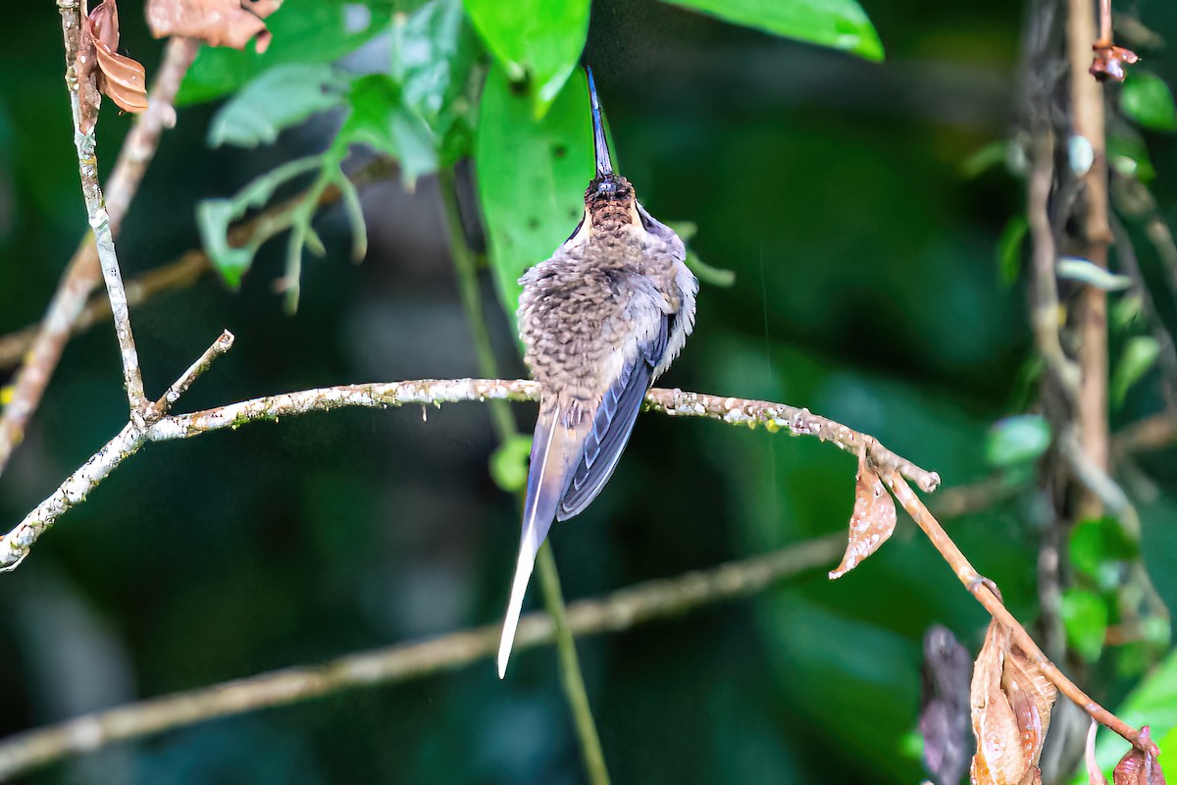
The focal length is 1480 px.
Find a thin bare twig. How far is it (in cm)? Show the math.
Pixel: (1002, 612)
Edges: (883, 473), (1153, 754)
Span in pixels = sqrt((1153 - 883)**2 + (754 - 473)**2) = 390 px
Real span ~ 8.7 cm
Distance = focal length * real span / span in pixels = 1480 * 8.7 / 390 = 33.0 cm
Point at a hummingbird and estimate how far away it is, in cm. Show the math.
Pixel: (592, 349)
Edges: (502, 674), (592, 77)
Span in pixels = sqrt((592 - 502)**2 + (674 - 77)**2) = 604 px
Real span ~ 14.8 cm
Distance = focal length * real span / span in pixels = 1480 * 14.8 / 604 = 36.3 cm
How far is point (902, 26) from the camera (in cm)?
48.8
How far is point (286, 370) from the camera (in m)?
0.44
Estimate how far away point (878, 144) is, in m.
0.51
